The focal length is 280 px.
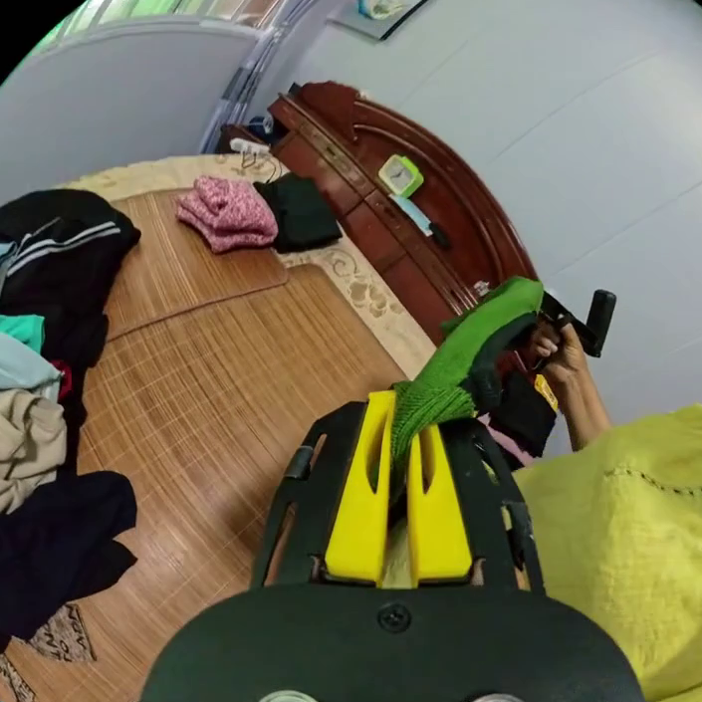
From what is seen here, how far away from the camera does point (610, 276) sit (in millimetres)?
789

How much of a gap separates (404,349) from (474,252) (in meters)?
0.551

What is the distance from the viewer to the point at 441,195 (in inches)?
45.57

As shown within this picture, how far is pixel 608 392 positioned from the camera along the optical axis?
908mm

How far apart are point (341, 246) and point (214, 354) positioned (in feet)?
2.523

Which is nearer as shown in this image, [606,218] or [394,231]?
[606,218]

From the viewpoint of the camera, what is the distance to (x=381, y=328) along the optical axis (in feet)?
3.704

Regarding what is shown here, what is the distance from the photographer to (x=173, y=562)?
409mm

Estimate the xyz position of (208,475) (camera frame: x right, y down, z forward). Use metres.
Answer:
(-0.332, 0.263, 0.552)

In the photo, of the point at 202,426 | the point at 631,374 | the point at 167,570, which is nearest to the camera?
the point at 167,570

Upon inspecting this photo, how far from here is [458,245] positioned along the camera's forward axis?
1176 mm

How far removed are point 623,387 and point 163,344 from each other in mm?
1707

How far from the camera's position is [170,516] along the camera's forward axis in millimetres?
461

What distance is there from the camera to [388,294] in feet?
4.019

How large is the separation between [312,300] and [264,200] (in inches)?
17.95

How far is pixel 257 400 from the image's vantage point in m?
0.714

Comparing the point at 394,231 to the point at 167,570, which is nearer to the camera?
the point at 167,570

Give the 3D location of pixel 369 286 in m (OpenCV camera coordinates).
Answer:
(0.077, -0.280, 1.203)

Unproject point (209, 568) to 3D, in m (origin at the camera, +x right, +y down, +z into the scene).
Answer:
(-0.326, 0.439, 0.443)

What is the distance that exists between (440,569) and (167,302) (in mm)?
878

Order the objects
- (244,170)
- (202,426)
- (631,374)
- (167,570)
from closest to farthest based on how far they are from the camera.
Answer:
(167,570) → (202,426) → (631,374) → (244,170)

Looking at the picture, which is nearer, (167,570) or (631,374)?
(167,570)

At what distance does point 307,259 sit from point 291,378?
0.552 m
